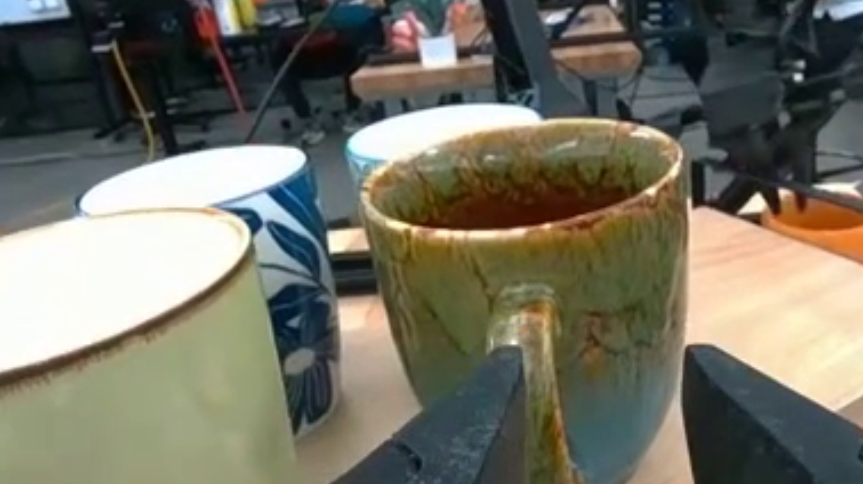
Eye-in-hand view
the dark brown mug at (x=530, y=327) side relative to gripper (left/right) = Left.
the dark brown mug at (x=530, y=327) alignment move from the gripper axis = Left by 1cm, then down by 2cm.
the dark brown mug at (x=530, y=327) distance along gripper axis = 6cm.
